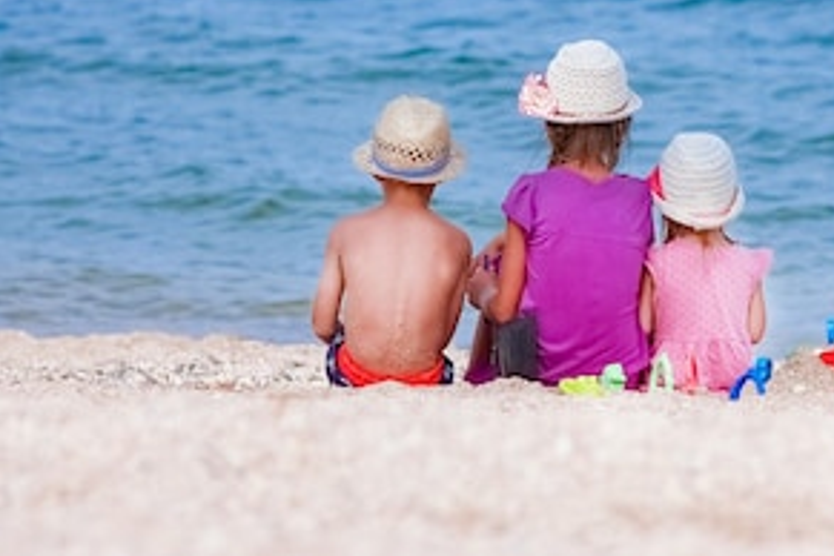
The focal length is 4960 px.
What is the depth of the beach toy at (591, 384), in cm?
1076.6
